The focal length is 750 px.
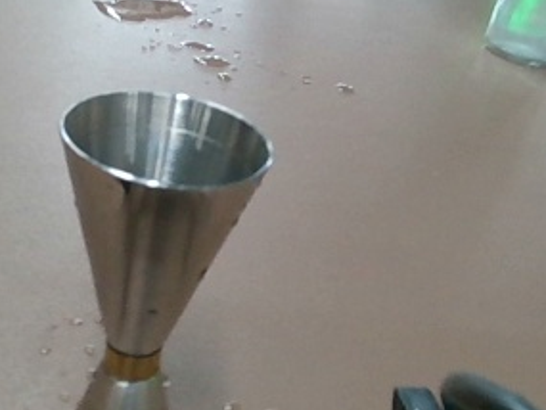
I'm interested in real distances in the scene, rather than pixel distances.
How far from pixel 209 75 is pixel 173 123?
0.348 meters

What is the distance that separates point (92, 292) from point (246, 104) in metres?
0.226

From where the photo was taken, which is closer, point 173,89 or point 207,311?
point 207,311

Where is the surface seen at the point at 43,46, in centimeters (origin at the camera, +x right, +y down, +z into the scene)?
(-16.1, -11.1, 50.2)

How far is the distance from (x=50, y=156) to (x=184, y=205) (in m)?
0.250

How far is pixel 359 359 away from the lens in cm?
29.7

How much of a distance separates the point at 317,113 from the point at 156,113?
0.329 metres

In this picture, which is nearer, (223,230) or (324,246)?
(223,230)

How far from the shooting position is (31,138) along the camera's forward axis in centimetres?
38.9

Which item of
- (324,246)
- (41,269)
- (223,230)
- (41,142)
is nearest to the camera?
(223,230)

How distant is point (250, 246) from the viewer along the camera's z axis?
34.8cm

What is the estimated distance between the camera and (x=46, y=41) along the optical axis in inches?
20.27

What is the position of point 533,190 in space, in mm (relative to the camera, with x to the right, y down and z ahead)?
(159, -10, 468)

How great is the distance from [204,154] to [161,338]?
47mm

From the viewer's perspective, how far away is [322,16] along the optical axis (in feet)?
2.351

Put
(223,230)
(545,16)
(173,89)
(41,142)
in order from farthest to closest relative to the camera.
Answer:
(545,16), (173,89), (41,142), (223,230)

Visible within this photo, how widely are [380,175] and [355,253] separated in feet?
0.307

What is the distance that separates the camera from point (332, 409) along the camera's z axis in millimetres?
271

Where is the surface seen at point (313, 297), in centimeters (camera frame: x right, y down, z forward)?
(1.7, 3.9, 32.5)

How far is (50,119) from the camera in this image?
413 millimetres

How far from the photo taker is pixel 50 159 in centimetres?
37.5

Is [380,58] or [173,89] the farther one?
[380,58]

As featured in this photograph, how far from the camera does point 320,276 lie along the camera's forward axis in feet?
1.112
